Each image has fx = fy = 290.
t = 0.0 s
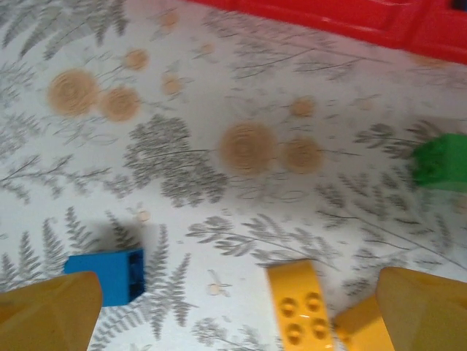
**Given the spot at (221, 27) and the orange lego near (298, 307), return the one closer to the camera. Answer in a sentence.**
The nearer one is the orange lego near (298, 307).

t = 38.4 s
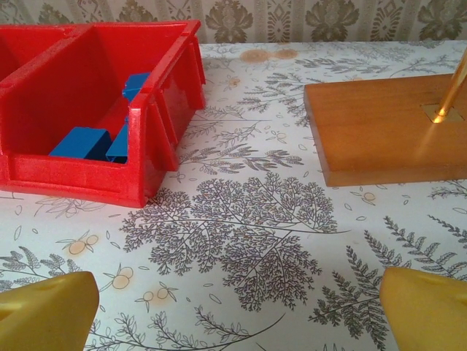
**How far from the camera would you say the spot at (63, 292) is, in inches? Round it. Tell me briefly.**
Close to 3 inches.

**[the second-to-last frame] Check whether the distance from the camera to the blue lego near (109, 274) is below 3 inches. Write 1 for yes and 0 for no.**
0

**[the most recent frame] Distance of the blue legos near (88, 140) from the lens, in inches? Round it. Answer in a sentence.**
I'd estimate 9 inches.

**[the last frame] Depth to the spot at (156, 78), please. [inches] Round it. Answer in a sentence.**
The depth is 8 inches.

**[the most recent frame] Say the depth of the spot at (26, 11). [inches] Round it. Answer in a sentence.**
It's roughly 18 inches from the lens.

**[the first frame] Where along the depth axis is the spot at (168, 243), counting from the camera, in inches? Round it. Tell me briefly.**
Looks like 8 inches.

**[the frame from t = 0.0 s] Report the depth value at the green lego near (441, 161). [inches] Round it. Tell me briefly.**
Roughly 7 inches.

